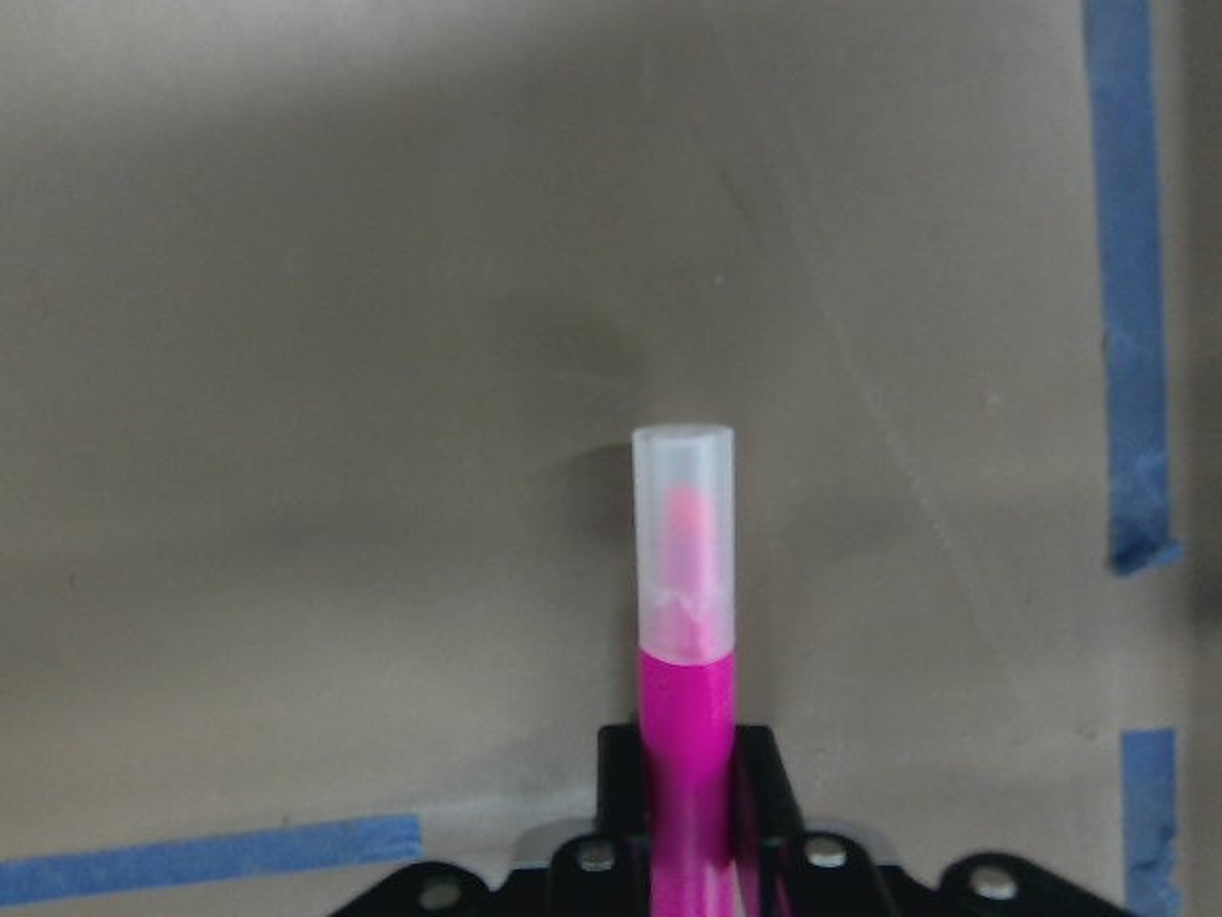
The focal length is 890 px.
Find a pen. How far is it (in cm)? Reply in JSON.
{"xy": [680, 463], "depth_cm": 13.7}
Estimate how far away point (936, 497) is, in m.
0.159
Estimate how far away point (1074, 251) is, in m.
0.149
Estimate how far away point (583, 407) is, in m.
0.157
